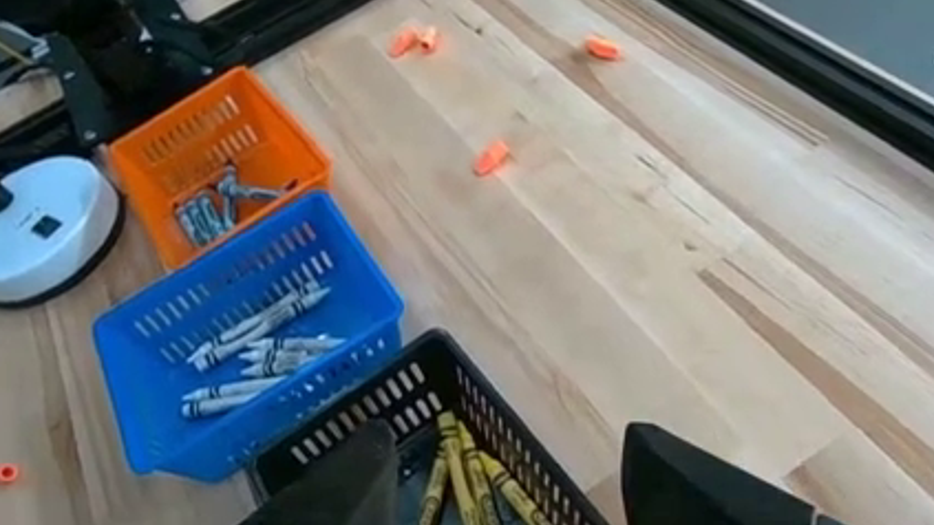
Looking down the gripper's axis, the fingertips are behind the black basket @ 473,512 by 189 mm.
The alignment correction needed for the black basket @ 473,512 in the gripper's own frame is 1 mm left and 142 mm down.
